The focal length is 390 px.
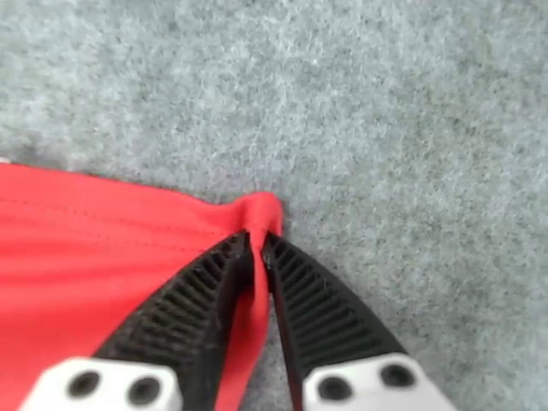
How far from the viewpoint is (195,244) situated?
0.405 feet

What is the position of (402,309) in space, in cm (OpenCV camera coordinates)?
(4.6, 3.8, 13.5)

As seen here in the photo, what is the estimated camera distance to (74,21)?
110mm

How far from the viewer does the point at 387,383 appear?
0.075 metres

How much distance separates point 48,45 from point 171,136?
0.042 m

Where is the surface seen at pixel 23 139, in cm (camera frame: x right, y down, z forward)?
(-7.2, -1.8, 11.4)

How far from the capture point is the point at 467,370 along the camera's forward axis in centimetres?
14.1

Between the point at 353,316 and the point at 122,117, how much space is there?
8.5 cm

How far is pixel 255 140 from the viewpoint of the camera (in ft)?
0.399

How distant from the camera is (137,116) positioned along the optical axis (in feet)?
0.380

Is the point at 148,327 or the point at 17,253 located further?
the point at 17,253

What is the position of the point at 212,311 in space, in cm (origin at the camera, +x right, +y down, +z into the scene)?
(-1.4, 2.7, 9.6)

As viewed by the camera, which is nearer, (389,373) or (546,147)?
(389,373)

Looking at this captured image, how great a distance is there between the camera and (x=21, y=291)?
11.8 centimetres

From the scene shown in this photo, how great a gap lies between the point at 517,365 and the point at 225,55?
15.0cm

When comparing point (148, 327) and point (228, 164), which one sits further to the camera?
point (228, 164)

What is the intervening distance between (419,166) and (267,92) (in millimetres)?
55

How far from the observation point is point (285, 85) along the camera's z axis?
0.393 feet

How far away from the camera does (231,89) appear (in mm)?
118

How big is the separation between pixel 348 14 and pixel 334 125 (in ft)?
0.109

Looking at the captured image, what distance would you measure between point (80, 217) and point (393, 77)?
0.106 meters
